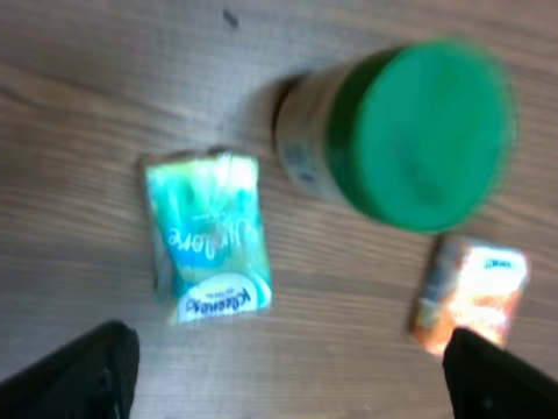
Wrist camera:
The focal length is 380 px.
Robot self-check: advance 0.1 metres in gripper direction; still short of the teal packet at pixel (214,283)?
no

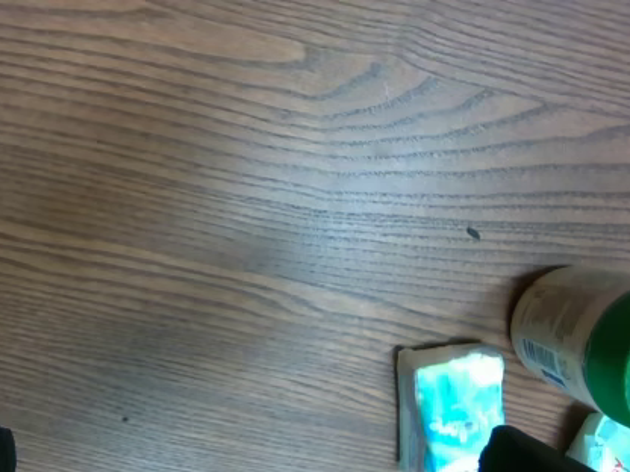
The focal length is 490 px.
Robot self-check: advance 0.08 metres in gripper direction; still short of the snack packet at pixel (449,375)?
yes

